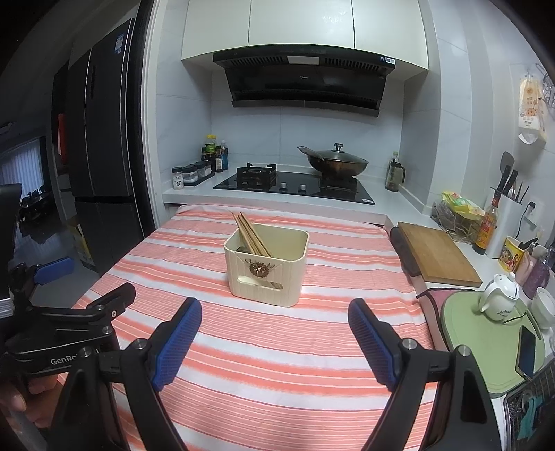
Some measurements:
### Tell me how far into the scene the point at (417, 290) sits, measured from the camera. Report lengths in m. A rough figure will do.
Depth: 0.44 meters.

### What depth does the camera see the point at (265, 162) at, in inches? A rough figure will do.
It's about 53 inches away.

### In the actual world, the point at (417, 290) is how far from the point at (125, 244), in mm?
It comes to 1426 millimeters.

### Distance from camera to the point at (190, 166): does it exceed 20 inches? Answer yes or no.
yes

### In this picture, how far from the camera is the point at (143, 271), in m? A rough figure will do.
Depth: 0.51 meters.

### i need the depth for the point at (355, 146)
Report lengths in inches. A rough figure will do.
Roughly 46 inches.

